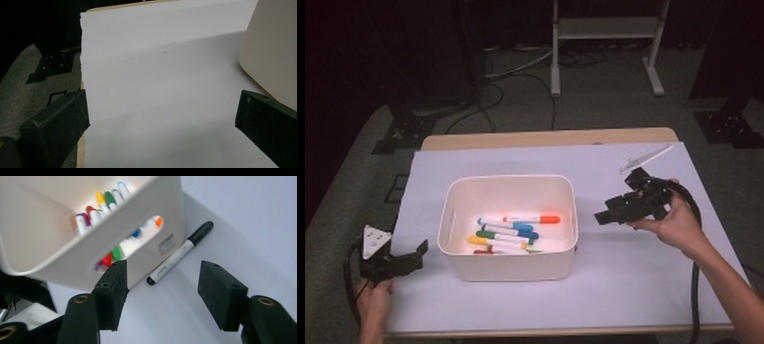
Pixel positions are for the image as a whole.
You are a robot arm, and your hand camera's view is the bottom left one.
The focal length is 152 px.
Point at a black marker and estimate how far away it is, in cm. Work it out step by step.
Pixel: (180, 252)
Edges: (148, 283), (211, 222)
Size in pixels = √((211 - 148)² + (283 - 222)²) = 88 px
True size ≈ 13.1 cm
Depth = focal length · true size / size in pixels = 152 · 13.1 / 88 = 22.6 cm
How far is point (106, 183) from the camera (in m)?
0.331
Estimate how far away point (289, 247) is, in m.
0.197
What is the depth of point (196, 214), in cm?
25.4
